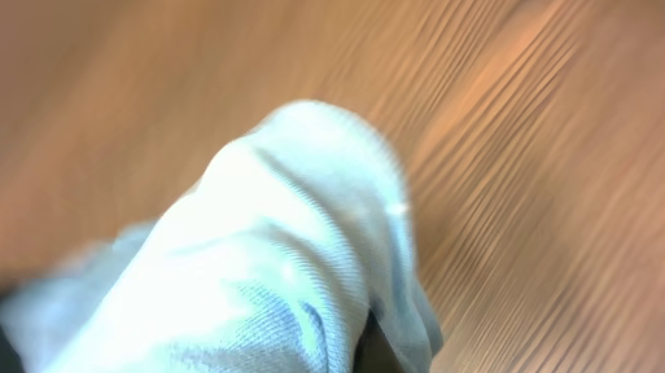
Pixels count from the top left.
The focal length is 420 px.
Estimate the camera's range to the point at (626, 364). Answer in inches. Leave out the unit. 13.6
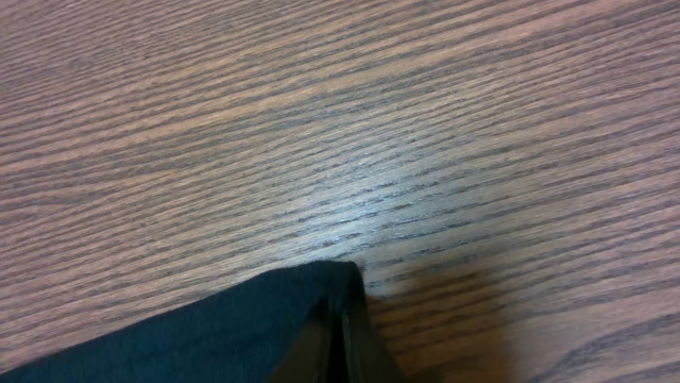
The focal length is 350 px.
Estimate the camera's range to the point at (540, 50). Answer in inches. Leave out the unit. 4.3
